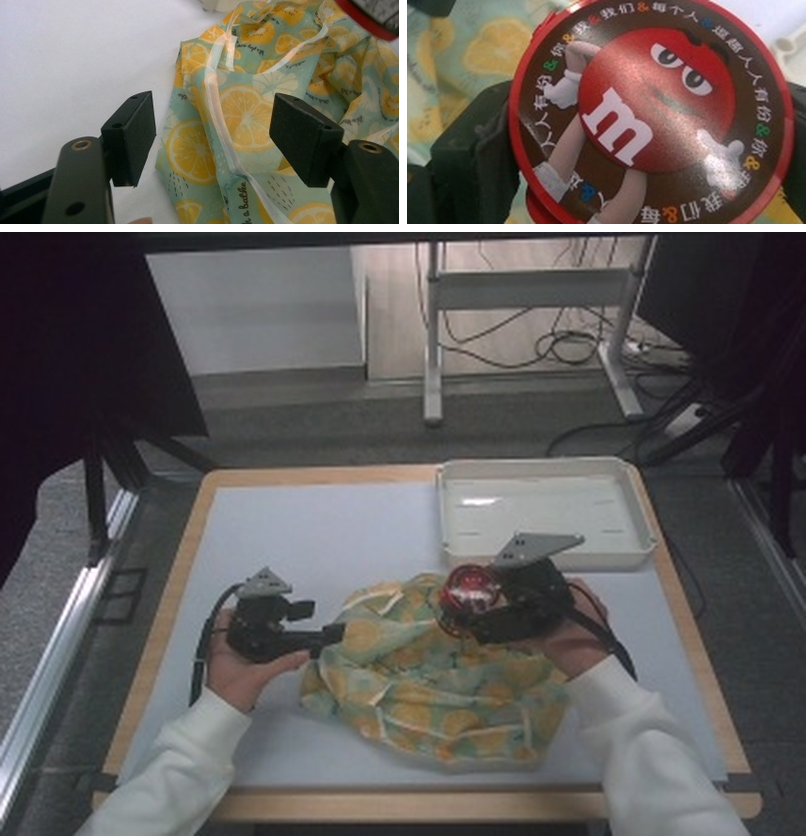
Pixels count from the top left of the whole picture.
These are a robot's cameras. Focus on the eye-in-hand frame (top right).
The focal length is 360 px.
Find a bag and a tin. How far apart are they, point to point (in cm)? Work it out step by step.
Bag: at (419, 75), depth ~ 21.5 cm
Tin: at (648, 121), depth ~ 7.8 cm
Offset in the image plane ~ 12.5 cm
Depth offset = 21.5 - 7.8 = 13.7 cm
Straight-line distance = sqrt(offset in the image plane**2 + depth offset**2) = sqrt(12.5**2 + 13.7**2) = 18.5 cm
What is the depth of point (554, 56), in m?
0.084
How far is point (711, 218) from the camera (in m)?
0.072
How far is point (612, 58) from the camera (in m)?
0.084
